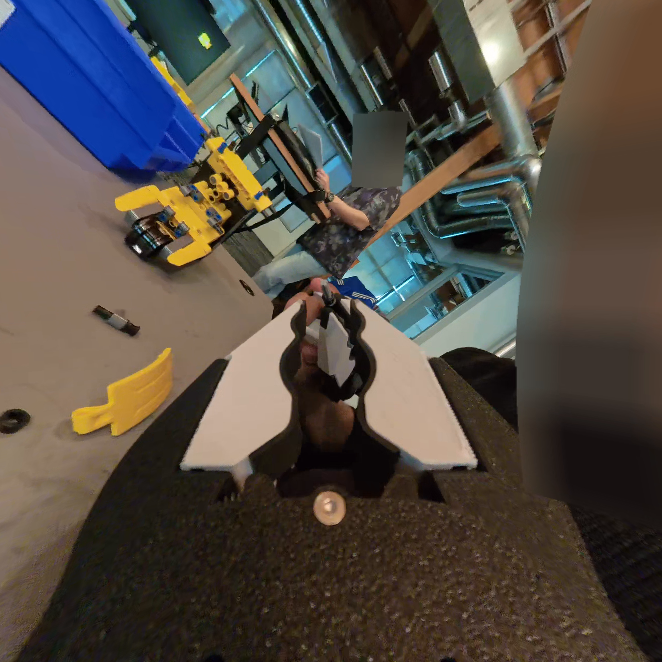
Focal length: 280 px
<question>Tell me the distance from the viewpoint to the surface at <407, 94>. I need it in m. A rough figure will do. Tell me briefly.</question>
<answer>The surface at <407, 94> is at a depth of 3.69m.</answer>
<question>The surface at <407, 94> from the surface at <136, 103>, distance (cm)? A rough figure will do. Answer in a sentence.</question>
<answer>In the real scene, the surface at <407, 94> and the surface at <136, 103> are separated by 466cm, point to point.</answer>
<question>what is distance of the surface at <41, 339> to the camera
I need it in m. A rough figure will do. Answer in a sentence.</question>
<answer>The surface at <41, 339> has a depth from the camera of 0.12m.</answer>
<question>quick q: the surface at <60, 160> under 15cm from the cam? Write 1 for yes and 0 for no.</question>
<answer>0</answer>
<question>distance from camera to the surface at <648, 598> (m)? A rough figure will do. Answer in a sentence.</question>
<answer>Relative to the camera, the surface at <648, 598> sits at a depth of 0.15m.</answer>
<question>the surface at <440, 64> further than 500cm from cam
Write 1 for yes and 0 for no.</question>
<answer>0</answer>
